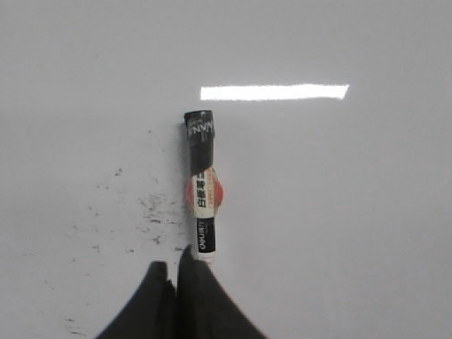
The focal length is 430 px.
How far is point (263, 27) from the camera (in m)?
0.328
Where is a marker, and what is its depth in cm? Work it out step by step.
Location: (204, 191)
Opposite edges: (188, 186), (219, 186)
Apparent size = 219 − 188 = 31 px
Real size ≈ 2.5 cm
Depth = focal length × real size ÷ apparent size = 430 × 2.5 ÷ 31 = 34.7 cm
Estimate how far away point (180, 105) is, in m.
0.339
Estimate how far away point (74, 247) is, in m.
0.359
